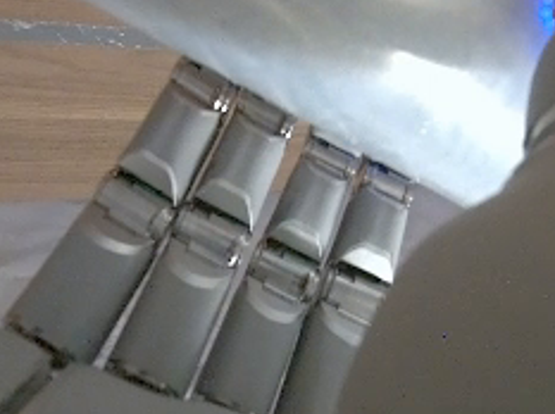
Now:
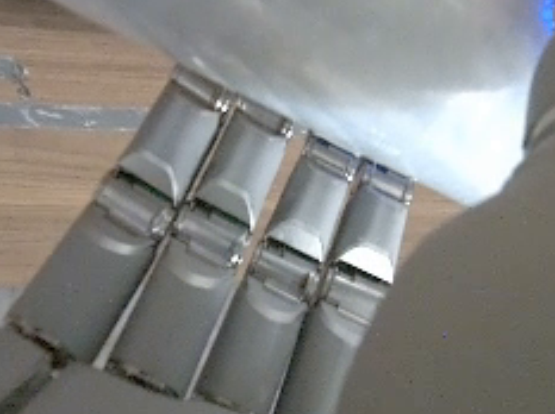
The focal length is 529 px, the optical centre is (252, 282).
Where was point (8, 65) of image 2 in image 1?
out of view
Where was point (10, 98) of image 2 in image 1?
out of view
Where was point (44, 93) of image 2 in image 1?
out of view
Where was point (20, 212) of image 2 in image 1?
out of view
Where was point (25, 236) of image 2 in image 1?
out of view
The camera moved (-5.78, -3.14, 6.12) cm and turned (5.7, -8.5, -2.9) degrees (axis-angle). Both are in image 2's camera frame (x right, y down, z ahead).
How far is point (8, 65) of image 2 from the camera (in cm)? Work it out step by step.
Match in image 1: out of view, so can't triangulate
Estimated depth ≈ 21.5 cm
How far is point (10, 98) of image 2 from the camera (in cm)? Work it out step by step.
Match in image 1: out of view, so can't triangulate
Estimated depth ≈ 23.5 cm
